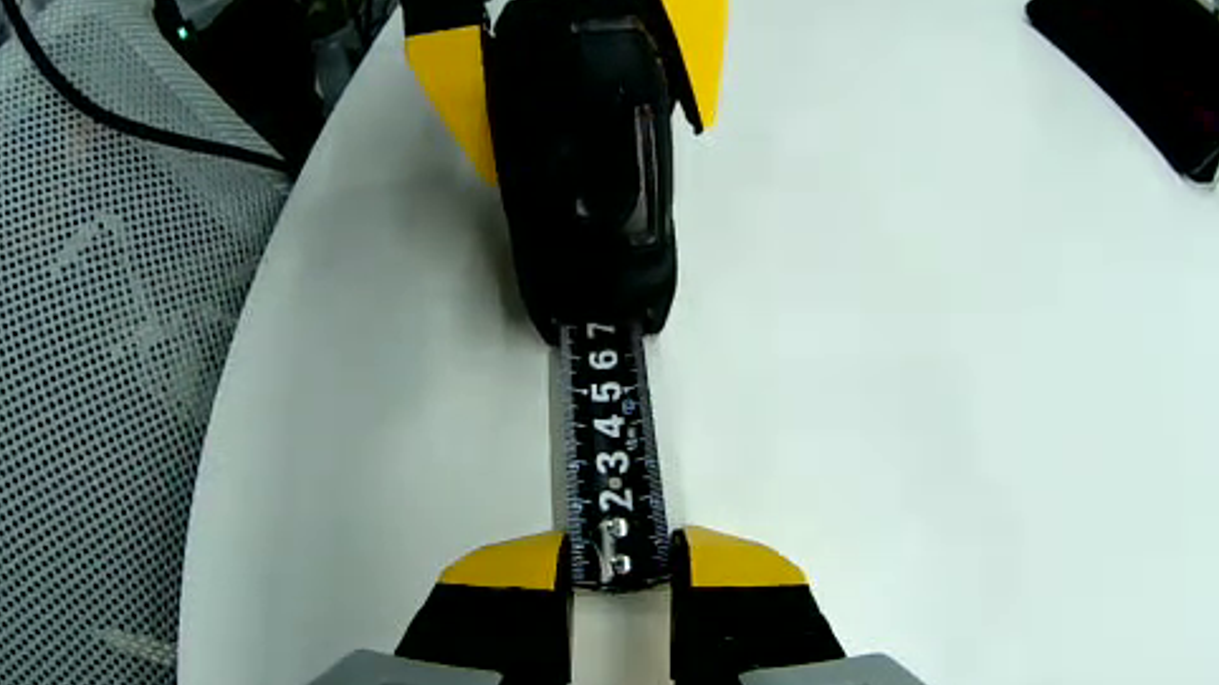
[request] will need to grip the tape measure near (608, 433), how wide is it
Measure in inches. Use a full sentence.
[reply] The tape measure near (608, 433) is approximately 0.9 in in width.
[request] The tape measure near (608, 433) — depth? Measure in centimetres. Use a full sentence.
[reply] Seen from the camera, the tape measure near (608, 433) lies at a depth of 13.0 cm.
